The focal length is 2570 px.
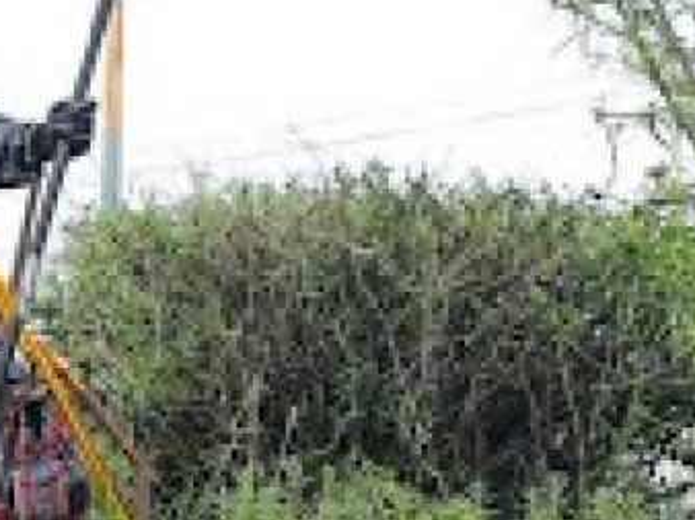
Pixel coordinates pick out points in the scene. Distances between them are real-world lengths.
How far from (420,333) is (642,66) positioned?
267 cm

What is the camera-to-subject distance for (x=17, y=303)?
6.85 meters

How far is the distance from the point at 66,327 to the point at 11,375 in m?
1.43

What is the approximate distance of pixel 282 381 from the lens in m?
8.05

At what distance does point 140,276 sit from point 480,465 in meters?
1.34

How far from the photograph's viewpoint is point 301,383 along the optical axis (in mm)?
8048

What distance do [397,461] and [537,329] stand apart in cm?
59

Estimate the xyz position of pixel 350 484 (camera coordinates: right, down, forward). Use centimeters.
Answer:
(1, 65, 743)

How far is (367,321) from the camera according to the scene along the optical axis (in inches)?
317

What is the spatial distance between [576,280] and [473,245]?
345mm

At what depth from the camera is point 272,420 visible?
26.6 ft

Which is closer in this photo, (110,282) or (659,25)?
(659,25)

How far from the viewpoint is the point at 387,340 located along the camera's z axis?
26.2 feet

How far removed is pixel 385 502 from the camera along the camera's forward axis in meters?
7.45

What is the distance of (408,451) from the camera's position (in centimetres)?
793

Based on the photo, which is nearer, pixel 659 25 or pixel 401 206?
pixel 659 25

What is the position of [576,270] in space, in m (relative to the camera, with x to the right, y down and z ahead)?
(0.72, 0.03, 8.12)

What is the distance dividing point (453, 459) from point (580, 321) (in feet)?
1.91

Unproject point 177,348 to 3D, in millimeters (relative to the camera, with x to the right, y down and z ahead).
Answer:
(-539, 281, 8160)

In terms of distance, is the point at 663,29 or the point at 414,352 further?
the point at 414,352

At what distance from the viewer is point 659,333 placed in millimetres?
8023
